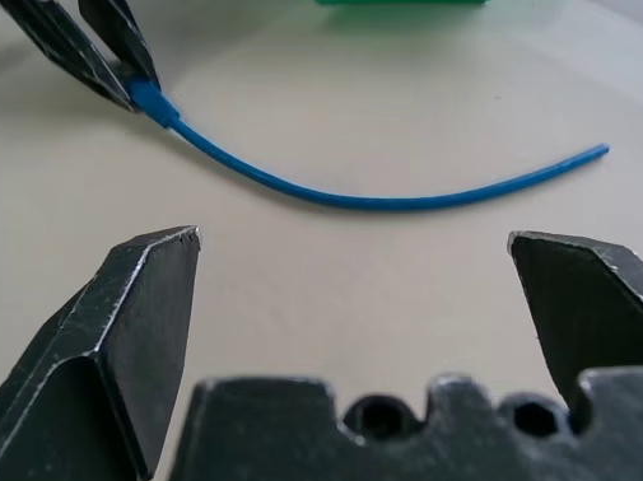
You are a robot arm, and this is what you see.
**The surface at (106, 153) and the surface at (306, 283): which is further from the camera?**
the surface at (106, 153)

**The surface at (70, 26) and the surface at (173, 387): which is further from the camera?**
the surface at (70, 26)

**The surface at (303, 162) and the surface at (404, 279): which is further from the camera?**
the surface at (303, 162)

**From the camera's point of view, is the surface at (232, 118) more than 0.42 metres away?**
no

